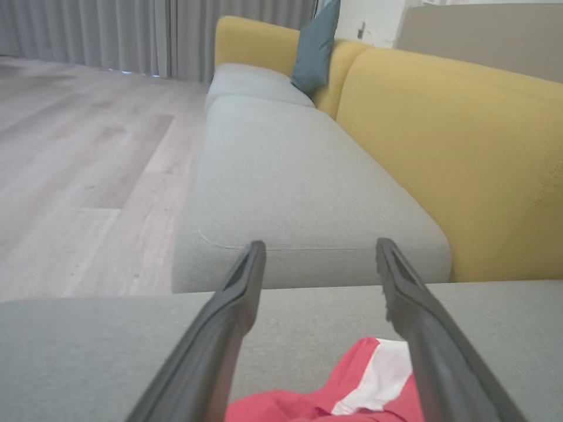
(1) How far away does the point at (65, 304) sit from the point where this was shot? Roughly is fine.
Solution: Around 33 centimetres.
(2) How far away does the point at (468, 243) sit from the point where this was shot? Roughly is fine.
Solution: Around 59 centimetres.
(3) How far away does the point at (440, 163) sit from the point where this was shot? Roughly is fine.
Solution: Around 69 centimetres.
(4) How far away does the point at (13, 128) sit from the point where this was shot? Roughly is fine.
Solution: Around 156 centimetres.
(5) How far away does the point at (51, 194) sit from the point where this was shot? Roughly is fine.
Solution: Around 112 centimetres.
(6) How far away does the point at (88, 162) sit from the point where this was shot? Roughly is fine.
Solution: Around 137 centimetres.
